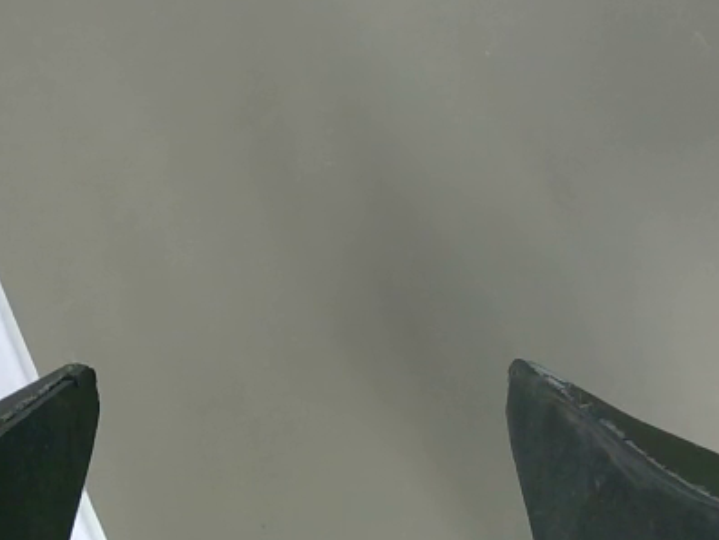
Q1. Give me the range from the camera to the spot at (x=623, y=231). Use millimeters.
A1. Estimated at 277 millimeters.

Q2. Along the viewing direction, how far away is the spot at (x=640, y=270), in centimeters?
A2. Around 27.5 centimeters.

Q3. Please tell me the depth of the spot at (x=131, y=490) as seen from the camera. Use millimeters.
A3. I'd say 389 millimeters.

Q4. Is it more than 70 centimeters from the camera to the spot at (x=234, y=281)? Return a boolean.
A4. False

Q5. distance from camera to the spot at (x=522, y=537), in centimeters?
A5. The spot at (x=522, y=537) sits about 29.5 centimeters away.

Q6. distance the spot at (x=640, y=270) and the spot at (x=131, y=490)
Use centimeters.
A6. Around 28.9 centimeters, point to point.

